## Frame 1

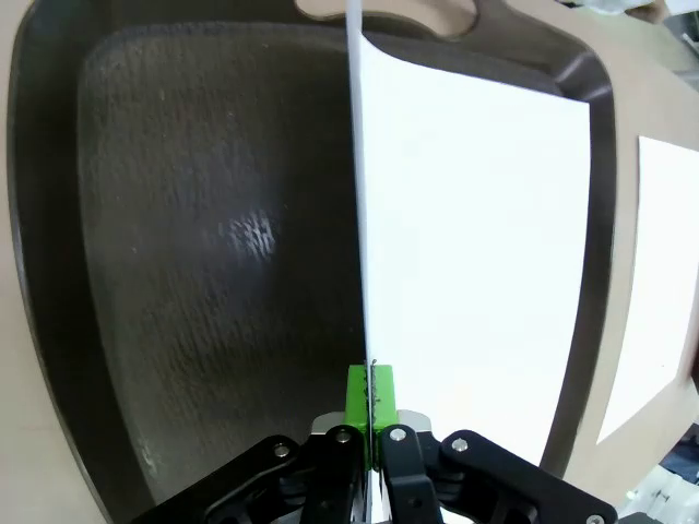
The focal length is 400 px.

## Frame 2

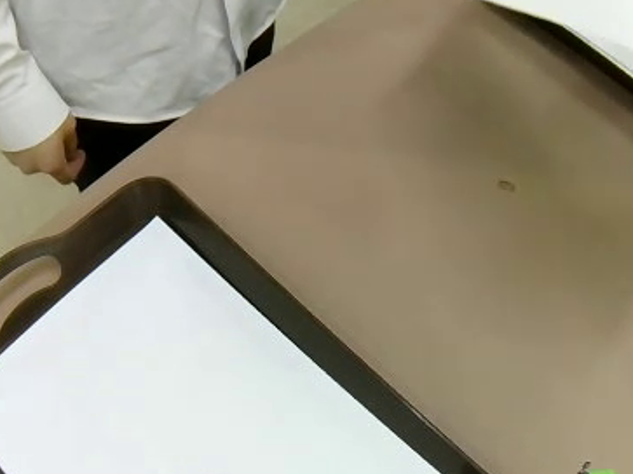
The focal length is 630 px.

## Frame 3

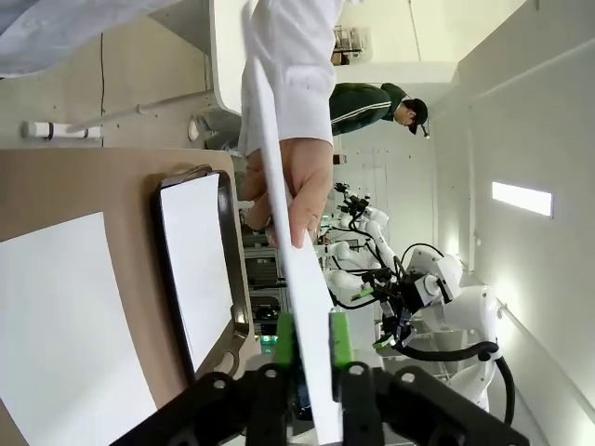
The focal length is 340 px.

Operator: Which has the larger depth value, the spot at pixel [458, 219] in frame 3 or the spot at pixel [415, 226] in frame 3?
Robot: the spot at pixel [415, 226] in frame 3
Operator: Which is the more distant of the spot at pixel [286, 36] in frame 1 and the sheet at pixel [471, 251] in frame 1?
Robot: the sheet at pixel [471, 251] in frame 1
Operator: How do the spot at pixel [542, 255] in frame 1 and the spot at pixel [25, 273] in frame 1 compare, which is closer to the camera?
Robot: the spot at pixel [25, 273] in frame 1
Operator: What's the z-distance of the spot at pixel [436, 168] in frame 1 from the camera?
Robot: approx. 0.172m
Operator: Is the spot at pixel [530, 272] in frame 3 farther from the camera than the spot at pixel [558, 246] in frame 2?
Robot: yep
